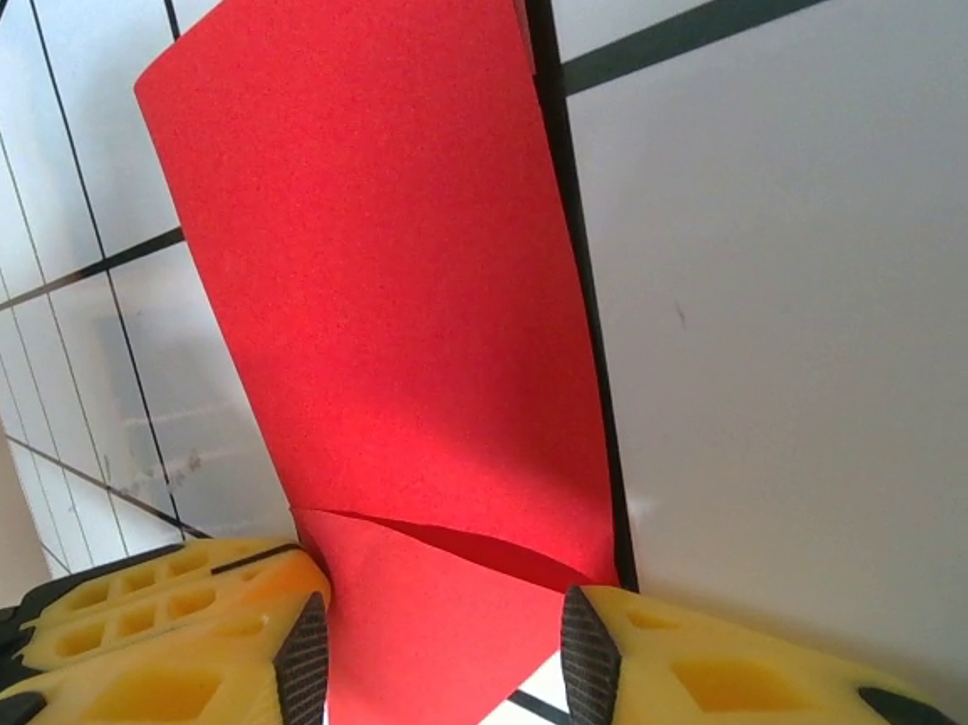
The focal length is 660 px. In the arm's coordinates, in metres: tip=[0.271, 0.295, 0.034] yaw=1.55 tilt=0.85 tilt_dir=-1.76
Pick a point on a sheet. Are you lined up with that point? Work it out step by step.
Sheet: at (398, 302)
Going straight down, the gripper lands at: (545, 560)
Error right in the picture ≈ -0.032 m
Error up in the picture ≈ 0.037 m
Picture right, in the arm's axes = (cos(yaw), sin(yaw)) = (cos(1.55), sin(1.55)) = (0.021, 1.000)
Picture up, in the arm's axes = (-sin(yaw), cos(yaw)) = (-1.000, 0.021)
Move = error right × picture right + error up × picture up = -0.032 × (0.021, 1.000) + 0.037 × (-1.000, 0.021) = (-0.038, -0.031) m
Goal = tip + move = (0.271, 0.295) + (-0.038, -0.031) = (0.233, 0.264) m
Length of the move = √((-0.038)² + (-0.031)²) = 0.049 m
Lined up (within 0.02 m)? 0.049 ≥ 0.02, so no
